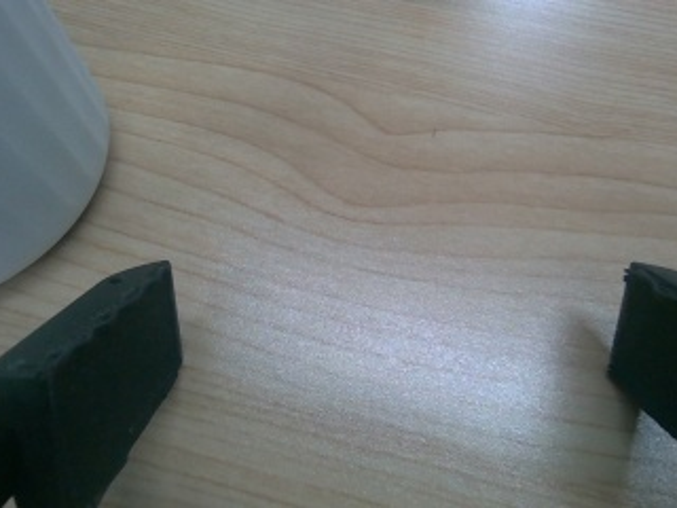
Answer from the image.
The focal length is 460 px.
**Question:** Which is nearer in depth, pixel column 242, row 202 or pixel column 138, row 79?
**Answer:** Pixel column 242, row 202.

**Question:** Distance between pixel column 9, row 64 and pixel column 328, row 479 please
[meters] Roughly is fine.
**Answer:** 0.10 meters.

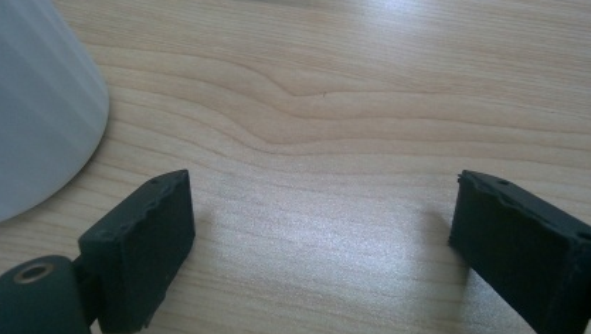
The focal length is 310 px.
**Question:** Which is nearer in depth, pixel column 373, row 317 or pixel column 158, row 57?
**Answer:** Pixel column 373, row 317.

**Question:** Distance between pixel column 158, row 57 and pixel column 244, row 296 please
[meters] Roughly is fine.
**Answer:** 0.11 meters.

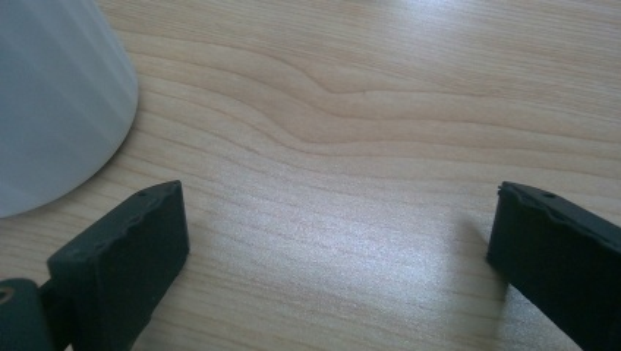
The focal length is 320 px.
**Question:** Which is nearer in depth, pixel column 573, row 43 or pixel column 317, row 168?
**Answer:** Pixel column 317, row 168.

**Question:** Distance between pixel column 507, row 190 and pixel column 235, row 92 please
[meters] Roughly is fine.
**Answer:** 0.10 meters.

